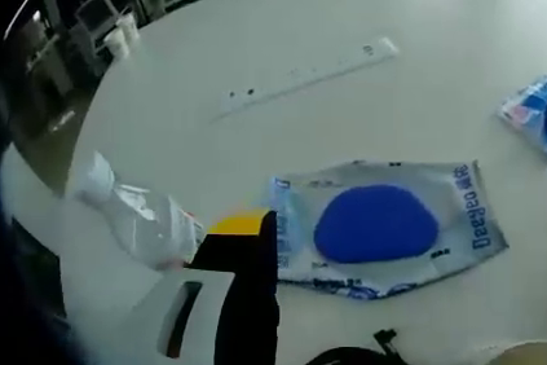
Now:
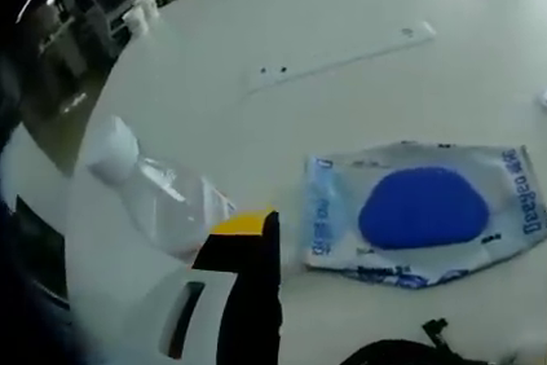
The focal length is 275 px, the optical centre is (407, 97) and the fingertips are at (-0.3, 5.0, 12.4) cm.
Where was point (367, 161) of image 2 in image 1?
[322, 180]
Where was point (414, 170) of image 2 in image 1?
[366, 188]
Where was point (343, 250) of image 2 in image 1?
[300, 263]
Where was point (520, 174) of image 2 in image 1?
[470, 189]
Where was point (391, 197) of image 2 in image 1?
[344, 214]
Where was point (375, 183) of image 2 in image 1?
[329, 201]
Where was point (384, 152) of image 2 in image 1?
[338, 171]
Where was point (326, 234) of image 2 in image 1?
[284, 248]
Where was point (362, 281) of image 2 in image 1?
[317, 292]
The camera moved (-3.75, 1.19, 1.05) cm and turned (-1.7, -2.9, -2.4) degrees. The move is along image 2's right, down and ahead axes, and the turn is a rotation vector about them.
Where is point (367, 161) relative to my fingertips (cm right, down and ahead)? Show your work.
Match in image 1: (322, 180)
Lens distortion: too large to triangulate
Estimated depth ≈ 25.1 cm
Right of the camera = (x - centre x) · depth / focal length = (367 - 407) · 25.1 / 275 = -3.7 cm
Down from the camera = (y - centre y) · depth / focal length = (161 - 97) · 25.1 / 275 = 5.8 cm
From the fingertips = (right, down, depth) - fingertips = (-3.7, 5.8, 25.1) - (-0.3, 5.0, 12.4) = (-3.4, 0.8, 12.7) cm
Between the fingers? no
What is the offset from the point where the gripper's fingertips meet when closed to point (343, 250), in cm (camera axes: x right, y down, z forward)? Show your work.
Match in image 1: (300, 263)
Lens distortion: too large to triangulate
Estimated depth ≈ 19.3 cm
Right of the camera ≈ -5.1 cm
Down from the camera ≈ 12.3 cm
From the fingertips = (right, down, depth) - fingertips = (-5.1, 12.3, 19.3) - (-0.3, 5.0, 12.4) = (-4.8, 7.3, 6.9) cm
Between the fingers? no
